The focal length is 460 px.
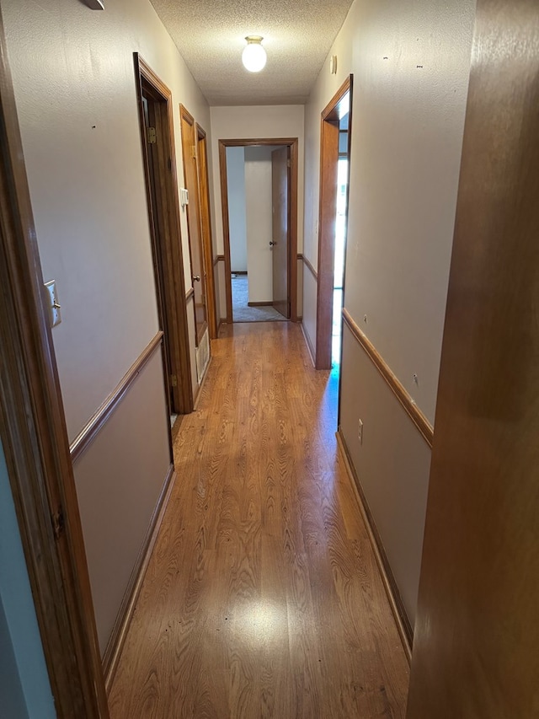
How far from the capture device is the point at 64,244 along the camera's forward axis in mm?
1247

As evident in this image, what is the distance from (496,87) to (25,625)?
4.24ft

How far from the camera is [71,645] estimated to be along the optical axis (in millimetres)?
992

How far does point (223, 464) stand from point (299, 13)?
2.55 meters

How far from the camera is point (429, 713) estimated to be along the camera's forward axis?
1.02 meters

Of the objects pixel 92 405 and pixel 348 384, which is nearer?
pixel 92 405

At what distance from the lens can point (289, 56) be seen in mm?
3301

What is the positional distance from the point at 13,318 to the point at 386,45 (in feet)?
5.60

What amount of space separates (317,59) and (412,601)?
3.51 m

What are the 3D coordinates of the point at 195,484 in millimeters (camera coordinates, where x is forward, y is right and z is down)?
(2549, -410, 694)

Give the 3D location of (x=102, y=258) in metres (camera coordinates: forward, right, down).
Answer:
(1.54, -0.56, -0.34)

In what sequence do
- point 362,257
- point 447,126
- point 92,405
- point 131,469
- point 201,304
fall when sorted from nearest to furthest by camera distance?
point 447,126 → point 92,405 → point 131,469 → point 362,257 → point 201,304

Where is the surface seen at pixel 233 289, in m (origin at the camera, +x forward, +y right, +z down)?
(7.77, -0.61, -1.19)

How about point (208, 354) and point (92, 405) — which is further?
point (208, 354)

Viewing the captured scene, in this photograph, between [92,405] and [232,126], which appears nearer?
[92,405]

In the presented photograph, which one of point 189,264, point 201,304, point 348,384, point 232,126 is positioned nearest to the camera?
point 348,384

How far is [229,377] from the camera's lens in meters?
4.05

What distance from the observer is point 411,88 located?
146 centimetres

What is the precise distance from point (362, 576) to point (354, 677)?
17.2 inches

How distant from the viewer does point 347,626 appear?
1672 mm

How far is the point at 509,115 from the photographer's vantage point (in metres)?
0.64

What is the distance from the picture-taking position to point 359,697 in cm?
143

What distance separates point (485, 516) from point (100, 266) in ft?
4.35
